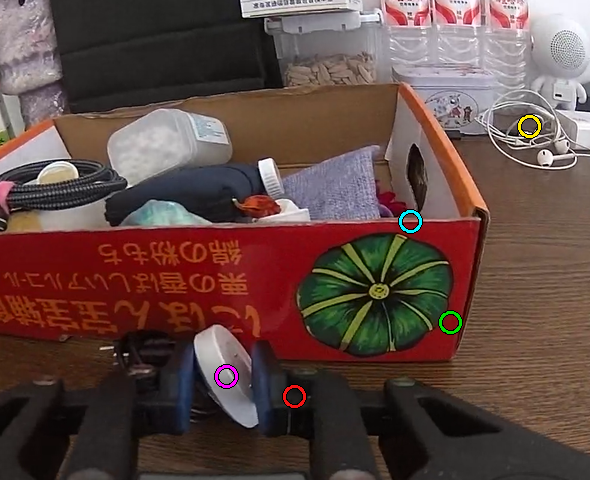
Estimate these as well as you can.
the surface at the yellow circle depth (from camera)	42.8 centimeters
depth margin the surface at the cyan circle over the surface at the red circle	5.5 centimeters
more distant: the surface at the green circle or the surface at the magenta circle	the surface at the green circle
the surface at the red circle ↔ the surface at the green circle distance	9.9 centimeters
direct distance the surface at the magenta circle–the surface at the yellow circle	44.1 centimeters
